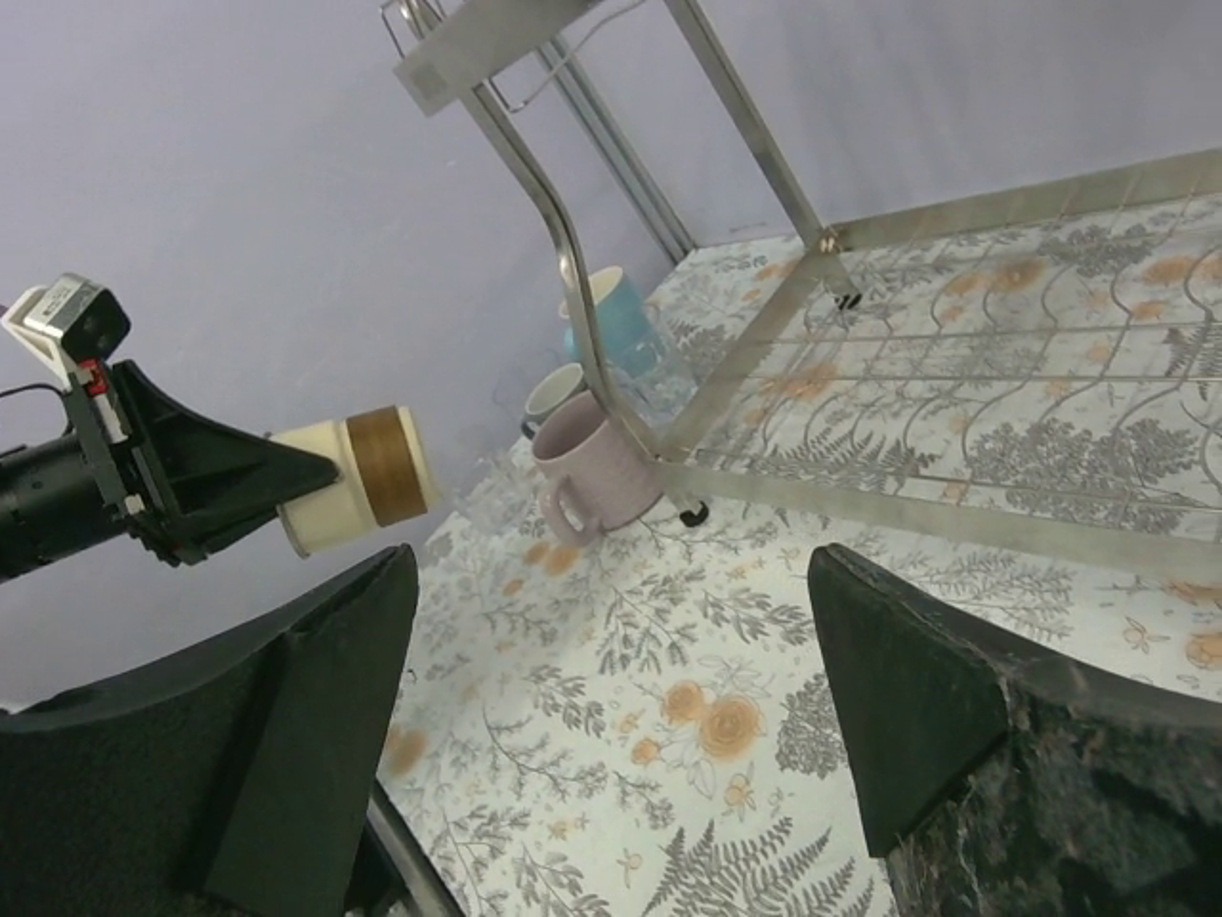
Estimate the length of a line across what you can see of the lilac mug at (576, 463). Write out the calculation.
Physical span ≈ 11.8 cm
Edge pixels: (544, 421), (622, 525)
Span in pixels = √((622 − 544)² + (525 − 421)²) = 130 px
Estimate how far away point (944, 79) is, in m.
0.644
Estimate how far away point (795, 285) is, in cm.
63.0
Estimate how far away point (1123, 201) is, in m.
0.484
